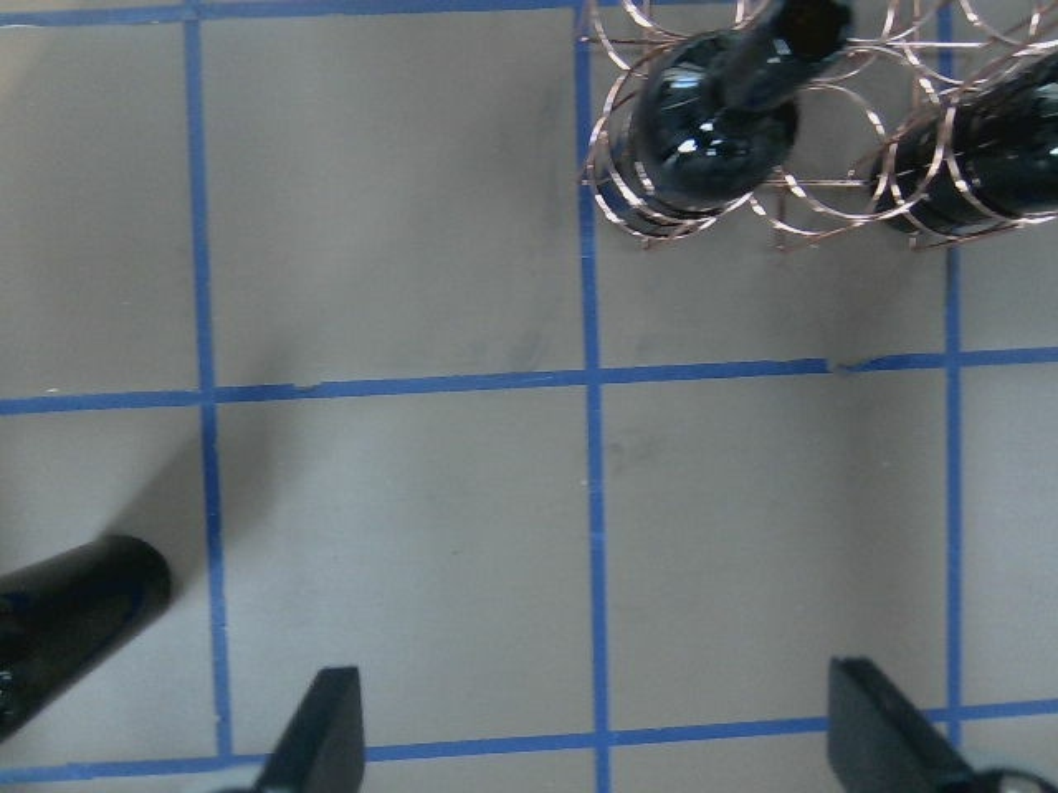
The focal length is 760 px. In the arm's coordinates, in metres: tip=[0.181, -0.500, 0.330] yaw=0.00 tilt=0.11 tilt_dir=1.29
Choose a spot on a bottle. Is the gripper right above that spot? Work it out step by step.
Bottle: pixel (714, 116)
Going straight down, the gripper lands at: (537, 495)
Gap right in the picture ≈ 0.068 m
Gap up in the picture ≈ 0.171 m
Picture right, in the arm's axes = (cos(yaw), sin(yaw)) = (cos(0.00), sin(0.00)) = (1.000, 0.000)
Picture up, in the arm's axes = (-sin(yaw), cos(yaw)) = (0.000, 1.000)
Move = gap right × picture right + gap up × picture up = 0.068 × (1.000, 0.000) + 0.171 × (0.000, 1.000) = (0.068, 0.171) m
Target = tip + move = (0.181, -0.500) + (0.068, 0.171) = (0.249, -0.329) m
Length of the move = √(0.068² + 0.171²) = 0.184 m
Lined up (within 0.02 m)? 0.184 ≥ 0.02, so no
